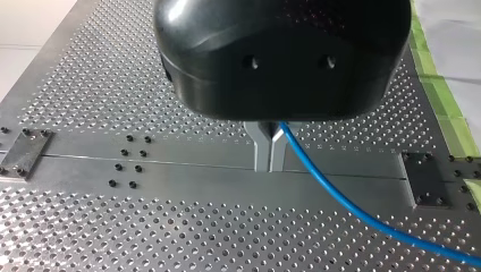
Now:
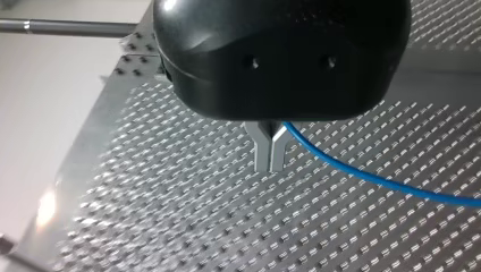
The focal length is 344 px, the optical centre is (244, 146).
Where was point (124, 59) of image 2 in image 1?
out of view
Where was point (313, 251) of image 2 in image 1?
out of view
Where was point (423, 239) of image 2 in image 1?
out of view
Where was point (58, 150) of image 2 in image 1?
out of view
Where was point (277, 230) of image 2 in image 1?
out of view
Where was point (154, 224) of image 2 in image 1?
out of view
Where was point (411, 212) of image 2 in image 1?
out of view
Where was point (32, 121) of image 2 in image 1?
out of view
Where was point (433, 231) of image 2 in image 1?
out of view
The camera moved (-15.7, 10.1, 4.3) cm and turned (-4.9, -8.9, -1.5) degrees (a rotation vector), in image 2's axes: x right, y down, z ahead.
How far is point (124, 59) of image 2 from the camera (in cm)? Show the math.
Match in image 1: out of view, so can't triangulate
Depth ≈ 55.9 cm
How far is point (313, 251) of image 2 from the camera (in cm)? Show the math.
Match in image 1: out of view, so can't triangulate
Depth ≈ 35.5 cm
